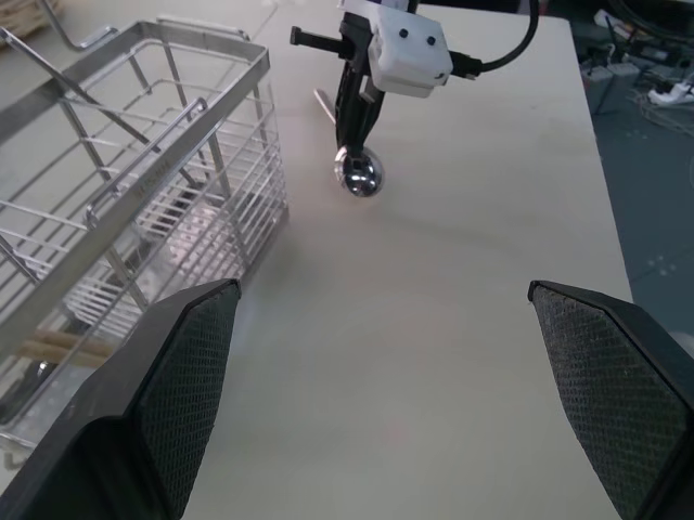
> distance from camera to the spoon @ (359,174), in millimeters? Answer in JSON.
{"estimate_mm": 345}
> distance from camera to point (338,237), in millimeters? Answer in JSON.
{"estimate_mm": 325}
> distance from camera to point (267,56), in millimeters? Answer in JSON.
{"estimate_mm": 227}
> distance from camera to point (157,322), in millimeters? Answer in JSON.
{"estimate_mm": 73}
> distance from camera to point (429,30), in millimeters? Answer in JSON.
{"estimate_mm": 262}
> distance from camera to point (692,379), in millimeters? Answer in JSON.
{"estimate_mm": 60}
